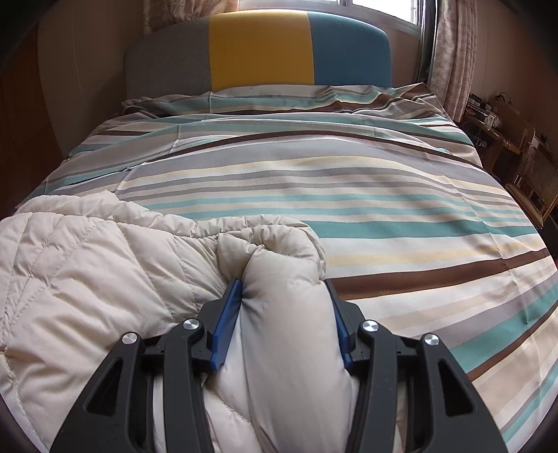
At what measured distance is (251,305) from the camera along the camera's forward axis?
9.7 centimetres

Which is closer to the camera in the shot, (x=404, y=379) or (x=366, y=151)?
(x=404, y=379)

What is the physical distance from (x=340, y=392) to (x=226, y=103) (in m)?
0.73

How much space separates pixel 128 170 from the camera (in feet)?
0.78

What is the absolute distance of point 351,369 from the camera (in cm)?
6.2

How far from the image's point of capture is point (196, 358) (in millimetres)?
62

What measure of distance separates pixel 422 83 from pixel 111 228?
96.3 cm

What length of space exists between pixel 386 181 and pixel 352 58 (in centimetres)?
75.9

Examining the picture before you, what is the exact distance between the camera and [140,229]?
114mm

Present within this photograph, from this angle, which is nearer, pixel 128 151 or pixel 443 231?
pixel 443 231

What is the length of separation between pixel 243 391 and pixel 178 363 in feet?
0.10

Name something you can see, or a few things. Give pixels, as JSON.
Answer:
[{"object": "cream padded coat", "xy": [87, 279]}]

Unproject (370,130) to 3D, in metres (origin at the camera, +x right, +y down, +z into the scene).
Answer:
(0.198, -0.224, 0.408)

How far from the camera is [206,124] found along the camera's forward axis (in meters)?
0.38

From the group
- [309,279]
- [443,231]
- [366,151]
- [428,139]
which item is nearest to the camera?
[309,279]

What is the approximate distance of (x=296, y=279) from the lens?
0.318 feet

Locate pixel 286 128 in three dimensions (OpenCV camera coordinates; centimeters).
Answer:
(1.1, -20.1, 38.5)

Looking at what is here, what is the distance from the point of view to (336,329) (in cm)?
8.1
